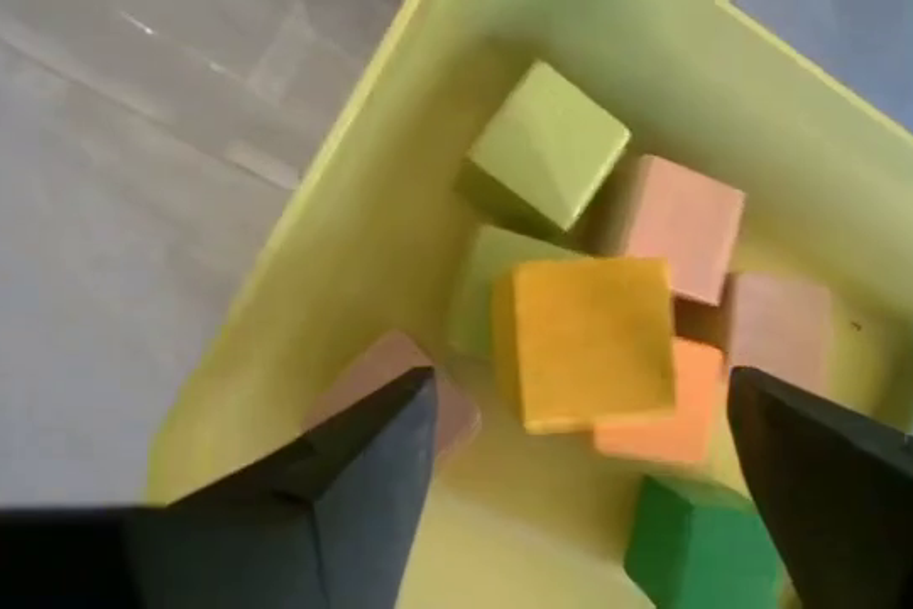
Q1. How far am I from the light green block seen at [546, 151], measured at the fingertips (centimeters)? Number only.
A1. 5.6

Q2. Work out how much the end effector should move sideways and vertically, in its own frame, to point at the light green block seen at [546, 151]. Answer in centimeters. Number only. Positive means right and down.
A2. (-0.5, -4.5)

